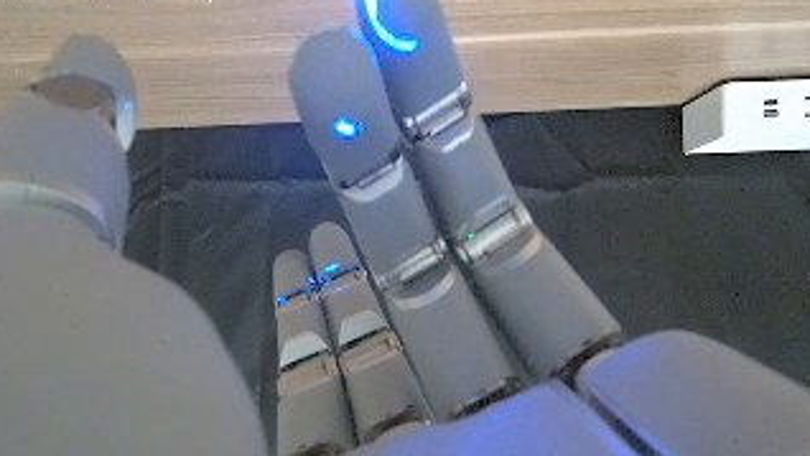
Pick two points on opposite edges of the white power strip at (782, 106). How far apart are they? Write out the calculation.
True size ≈ 5.9 cm
Edges: (781, 79), (784, 148)
Apparent size = √((784 − 781)² + (148 − 79)²) = 69 px
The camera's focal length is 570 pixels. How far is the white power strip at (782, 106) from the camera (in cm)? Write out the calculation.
Depth = focal length × true size ÷ apparent size = 570 × 5.9 ÷ 69 = 48.7 cm
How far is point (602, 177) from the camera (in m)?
0.548
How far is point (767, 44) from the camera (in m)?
0.412
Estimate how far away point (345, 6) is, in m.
0.335
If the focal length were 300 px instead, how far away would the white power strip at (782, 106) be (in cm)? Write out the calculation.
Depth = focal length × true size ÷ apparent size = 300 × 5.9 ÷ 69 = 25.7 cm
